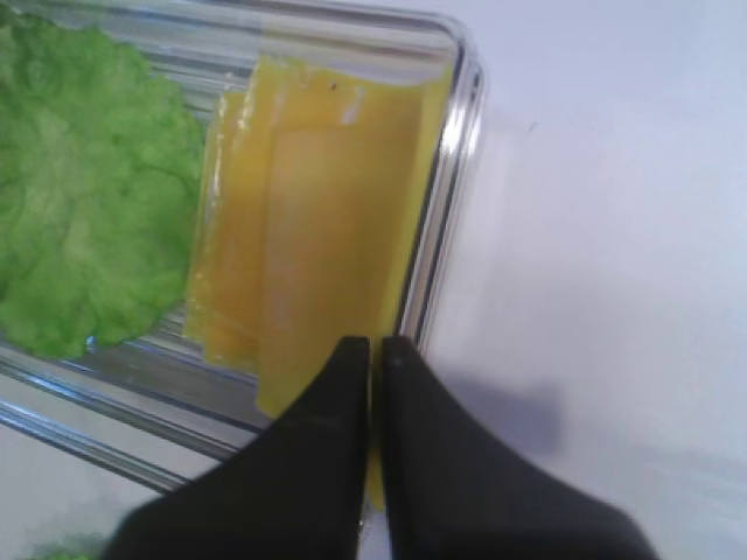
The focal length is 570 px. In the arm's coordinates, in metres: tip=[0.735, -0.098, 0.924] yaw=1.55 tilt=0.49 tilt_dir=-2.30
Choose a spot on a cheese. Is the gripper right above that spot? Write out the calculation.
Cheese: pixel (327, 209)
Going straight down, the gripper lands at: (460, 320)
Offset right in the picture ≈ -0.029 m
Offset up in the picture ≈ 0.036 m
Picture right, in the arm's axes = (cos(yaw), sin(yaw)) = (cos(1.55), sin(1.55)) = (0.021, 1.000)
Picture up, in the arm's axes = (-sin(yaw), cos(yaw)) = (-1.000, 0.021)
Move = offset right × picture right + offset up × picture up = -0.029 × (0.021, 1.000) + 0.036 × (-1.000, 0.021) = (-0.037, -0.028) m
Goal = tip + move = (0.735, -0.098) + (-0.037, -0.028) = (0.698, -0.126) m
Distance to move = √((-0.037)² + (-0.028)²) = 0.046 m
Lined up (within 0.02 m)? 0.046 ≥ 0.02, so no
